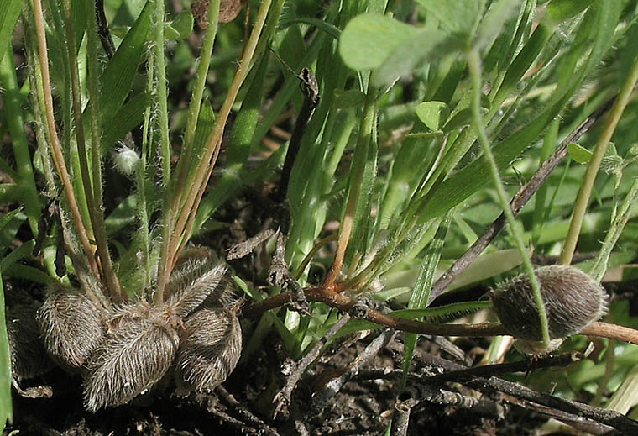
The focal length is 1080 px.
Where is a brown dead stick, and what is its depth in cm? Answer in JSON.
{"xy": [517, 202], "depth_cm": 15.6}
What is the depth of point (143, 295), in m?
0.147
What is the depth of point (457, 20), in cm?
10.7
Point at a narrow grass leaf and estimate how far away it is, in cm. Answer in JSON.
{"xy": [425, 288], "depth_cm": 15.0}
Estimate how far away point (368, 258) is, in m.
0.148
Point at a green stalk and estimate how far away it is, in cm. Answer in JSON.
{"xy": [499, 187], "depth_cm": 11.1}
